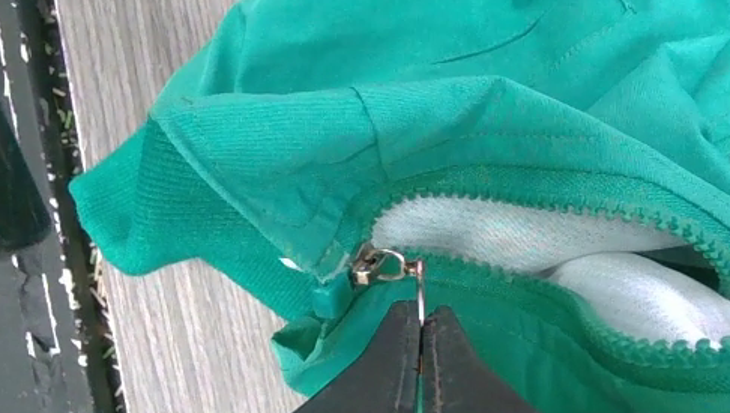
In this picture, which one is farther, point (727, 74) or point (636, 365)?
point (727, 74)

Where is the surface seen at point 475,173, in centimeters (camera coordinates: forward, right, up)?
(14.6, 2.5, 0.7)

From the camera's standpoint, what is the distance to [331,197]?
14.5 cm

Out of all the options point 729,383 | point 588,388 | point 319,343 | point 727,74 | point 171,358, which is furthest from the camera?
point 171,358

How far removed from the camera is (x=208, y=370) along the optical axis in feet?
0.80

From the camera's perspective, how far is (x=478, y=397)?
3.46 inches

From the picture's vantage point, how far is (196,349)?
0.797 ft

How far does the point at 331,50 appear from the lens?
22.2 cm

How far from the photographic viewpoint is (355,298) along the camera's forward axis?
15.0cm

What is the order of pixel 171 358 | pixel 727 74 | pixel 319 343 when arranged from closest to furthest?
1. pixel 319 343
2. pixel 727 74
3. pixel 171 358

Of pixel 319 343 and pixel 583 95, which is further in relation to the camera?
pixel 583 95

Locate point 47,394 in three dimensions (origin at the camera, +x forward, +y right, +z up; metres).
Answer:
(0.245, -0.115, -0.069)

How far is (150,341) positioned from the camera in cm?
24.4

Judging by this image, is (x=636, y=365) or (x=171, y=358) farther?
(x=171, y=358)

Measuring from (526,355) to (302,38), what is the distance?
12.9 cm

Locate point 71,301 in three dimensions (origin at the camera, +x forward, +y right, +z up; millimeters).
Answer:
(246, -106, -35)

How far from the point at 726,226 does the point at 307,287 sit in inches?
3.70

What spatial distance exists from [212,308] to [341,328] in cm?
10.8

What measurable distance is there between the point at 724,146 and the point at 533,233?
10.0cm

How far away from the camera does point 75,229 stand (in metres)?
0.25

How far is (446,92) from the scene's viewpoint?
141mm

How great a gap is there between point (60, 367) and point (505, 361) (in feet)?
0.58

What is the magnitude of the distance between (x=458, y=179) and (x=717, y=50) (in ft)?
0.37
